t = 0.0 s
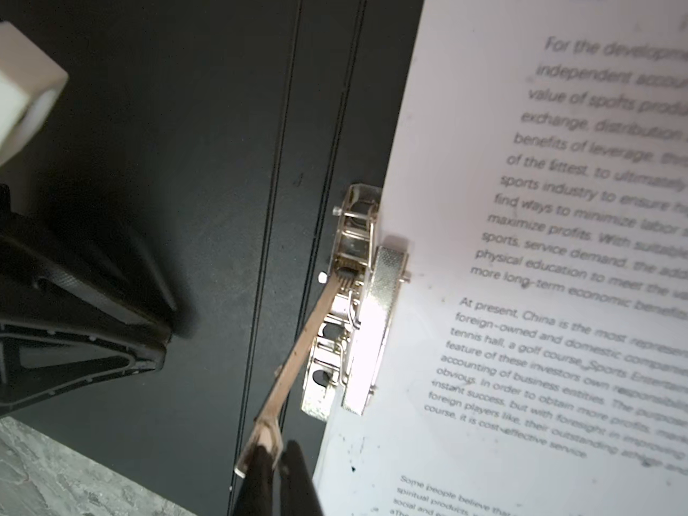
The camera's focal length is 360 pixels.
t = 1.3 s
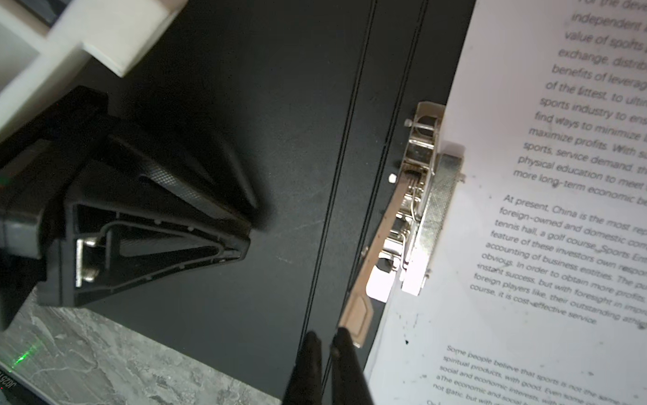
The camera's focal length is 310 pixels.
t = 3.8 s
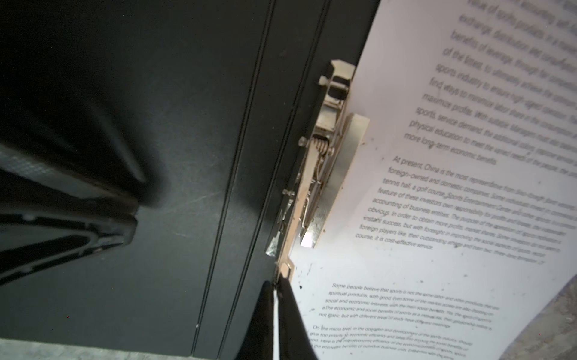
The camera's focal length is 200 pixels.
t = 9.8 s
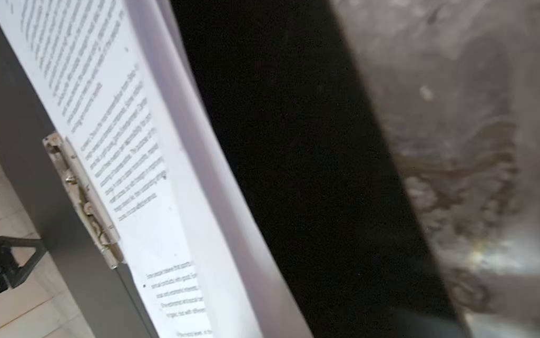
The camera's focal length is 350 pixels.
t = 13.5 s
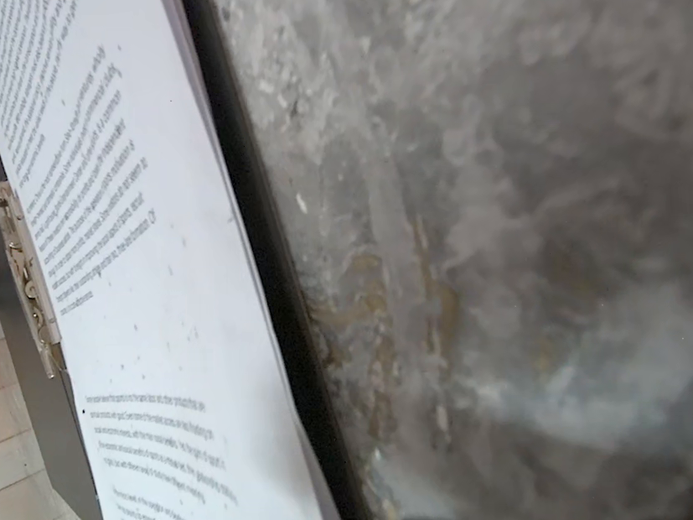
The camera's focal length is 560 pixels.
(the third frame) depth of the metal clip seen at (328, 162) 3.8 in
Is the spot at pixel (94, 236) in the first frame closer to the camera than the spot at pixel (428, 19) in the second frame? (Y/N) N
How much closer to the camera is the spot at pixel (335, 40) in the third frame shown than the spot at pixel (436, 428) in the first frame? 2.9 in
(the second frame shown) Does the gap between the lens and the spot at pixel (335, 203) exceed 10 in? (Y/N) N
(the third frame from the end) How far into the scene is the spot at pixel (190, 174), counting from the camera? 3.8 in
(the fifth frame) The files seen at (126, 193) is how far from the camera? 5.4 in
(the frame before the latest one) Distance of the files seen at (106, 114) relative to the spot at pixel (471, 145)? 6.3 in
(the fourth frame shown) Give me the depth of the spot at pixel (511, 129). 2.7 in
